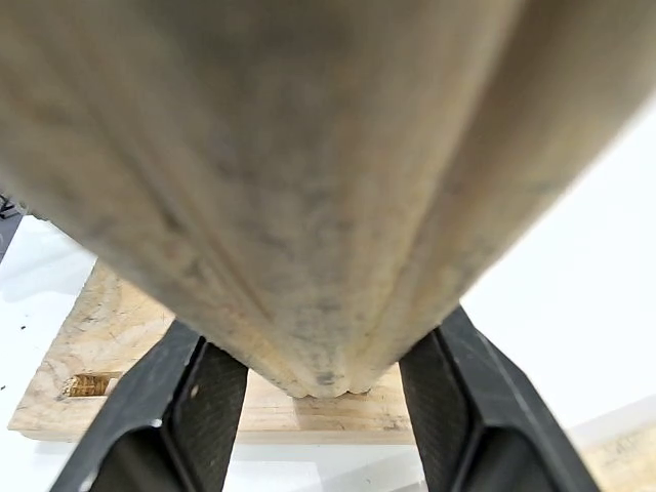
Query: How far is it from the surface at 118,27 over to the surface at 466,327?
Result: Approx. 7.1 centimeters
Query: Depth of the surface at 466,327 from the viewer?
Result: Approx. 6.5 centimeters
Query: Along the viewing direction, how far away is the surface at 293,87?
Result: Approx. 3.3 centimeters
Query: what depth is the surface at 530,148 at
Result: Approx. 3.7 centimeters
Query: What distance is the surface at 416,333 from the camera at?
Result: Approx. 6.5 centimeters
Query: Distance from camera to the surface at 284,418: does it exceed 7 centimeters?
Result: Yes
